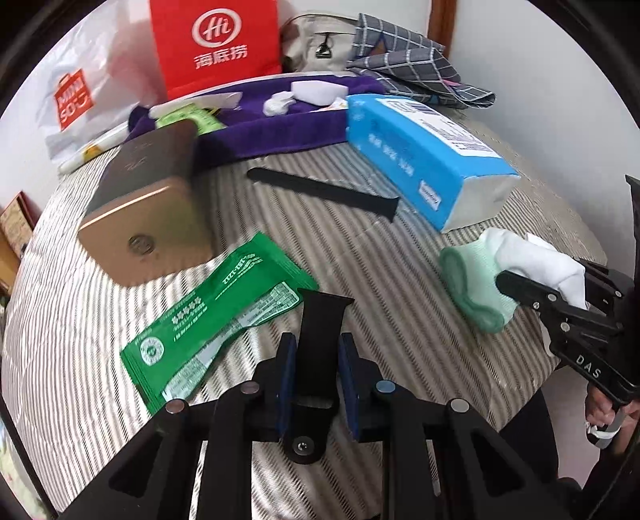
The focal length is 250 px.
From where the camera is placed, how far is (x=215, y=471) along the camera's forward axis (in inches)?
1.49

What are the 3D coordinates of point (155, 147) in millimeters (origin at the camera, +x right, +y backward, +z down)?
(-114, -131, -82)

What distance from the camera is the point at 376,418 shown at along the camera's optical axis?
0.06m

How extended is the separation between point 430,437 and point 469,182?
141 millimetres

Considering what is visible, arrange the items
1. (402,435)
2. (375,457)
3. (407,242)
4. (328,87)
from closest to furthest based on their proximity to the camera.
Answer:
(402,435) < (375,457) < (407,242) < (328,87)

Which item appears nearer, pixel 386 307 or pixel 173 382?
pixel 173 382

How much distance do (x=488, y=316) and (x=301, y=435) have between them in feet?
0.43

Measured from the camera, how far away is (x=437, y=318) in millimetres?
135

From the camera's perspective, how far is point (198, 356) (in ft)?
0.37

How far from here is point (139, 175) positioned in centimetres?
11.0

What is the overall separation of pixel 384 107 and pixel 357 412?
225mm

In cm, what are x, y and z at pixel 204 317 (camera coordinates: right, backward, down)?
(-6.5, -12.4, 3.1)

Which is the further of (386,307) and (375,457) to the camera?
(386,307)

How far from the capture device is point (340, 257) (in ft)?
0.52

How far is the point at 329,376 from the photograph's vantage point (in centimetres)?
11.0

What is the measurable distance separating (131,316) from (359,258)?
0.522 ft

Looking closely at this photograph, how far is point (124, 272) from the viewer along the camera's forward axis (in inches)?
4.84

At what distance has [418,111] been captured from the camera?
18.9 cm

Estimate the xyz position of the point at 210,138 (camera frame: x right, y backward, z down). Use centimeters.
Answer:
(-10.0, -19.3, -11.5)

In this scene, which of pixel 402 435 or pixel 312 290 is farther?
pixel 312 290

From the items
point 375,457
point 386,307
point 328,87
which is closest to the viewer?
point 375,457

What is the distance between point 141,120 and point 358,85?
329 millimetres

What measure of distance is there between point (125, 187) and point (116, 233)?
0.087 feet
